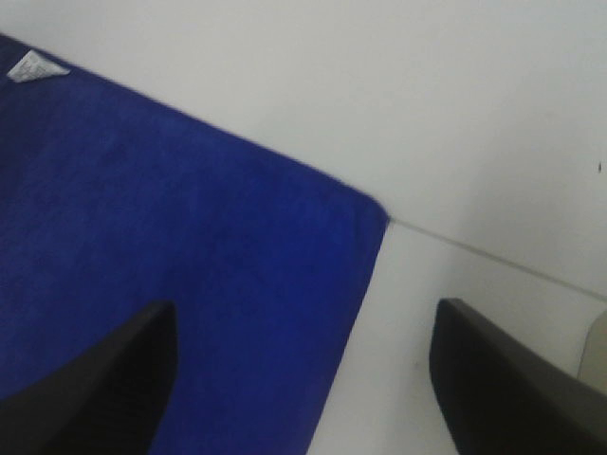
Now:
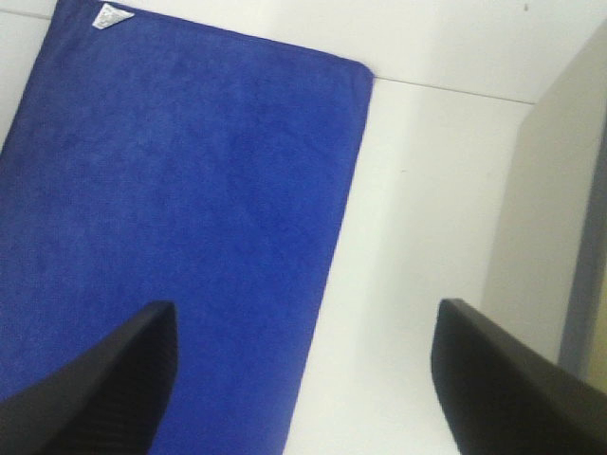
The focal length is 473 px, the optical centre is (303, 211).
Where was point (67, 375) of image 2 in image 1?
on the gripper
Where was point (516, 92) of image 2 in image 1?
[581, 277]
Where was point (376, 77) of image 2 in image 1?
[391, 219]
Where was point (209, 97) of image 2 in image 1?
[149, 202]
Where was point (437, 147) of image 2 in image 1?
hidden
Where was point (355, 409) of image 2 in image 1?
out of view
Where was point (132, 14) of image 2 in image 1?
[66, 72]
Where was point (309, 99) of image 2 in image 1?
[293, 231]
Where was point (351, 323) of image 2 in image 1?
out of view
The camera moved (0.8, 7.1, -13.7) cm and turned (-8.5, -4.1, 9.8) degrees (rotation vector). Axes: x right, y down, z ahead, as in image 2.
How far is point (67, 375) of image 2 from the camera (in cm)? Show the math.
In image 1: it moves with the camera, so can't triangulate
Depth by eye ~ 8.2 cm
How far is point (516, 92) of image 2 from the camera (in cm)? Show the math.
In image 1: (581, 277)
Lens distortion: small
Corrected for the turn = (581, 277) rotated by (8.5, 4.1, -9.8) degrees = (629, 155)
Shift in x = 629 - 516 = 113 px
Pixels from centre = 629 - 303 = 326 px
Depth = (focal length * move right - pixels from centre * move ahead) / shift = (473 * 0.8 - 326 * (-13.7)) / 113 = (378.4 - (-4466.2)) / 113 = 4844.6 / 113 = 42.9 cm
